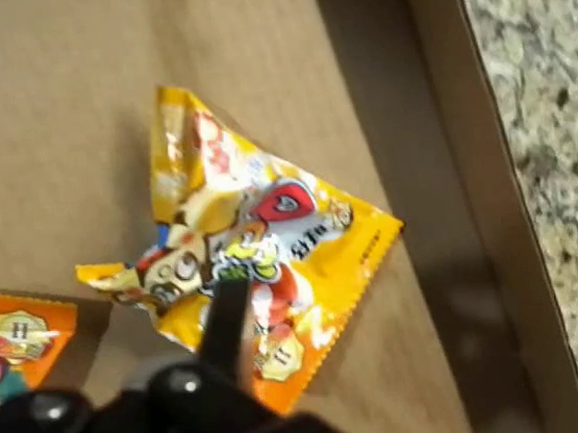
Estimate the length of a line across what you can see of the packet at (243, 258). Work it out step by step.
Actual span ≈ 8.6 cm
Edges: (151, 202), (346, 321)
Span in pixels = √((346 − 151)² + (321 − 202)²) = 228 px
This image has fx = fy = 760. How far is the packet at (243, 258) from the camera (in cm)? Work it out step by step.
Distance = focal length × actual span ÷ span in pixels = 760 × 8.6 ÷ 228 = 28.7 cm
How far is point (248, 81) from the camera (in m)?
0.29
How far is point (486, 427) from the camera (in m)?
0.34
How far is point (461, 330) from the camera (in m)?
0.33
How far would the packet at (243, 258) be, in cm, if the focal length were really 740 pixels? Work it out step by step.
Distance = focal length × actual span ÷ span in pixels = 740 × 8.6 ÷ 228 = 27.9 cm
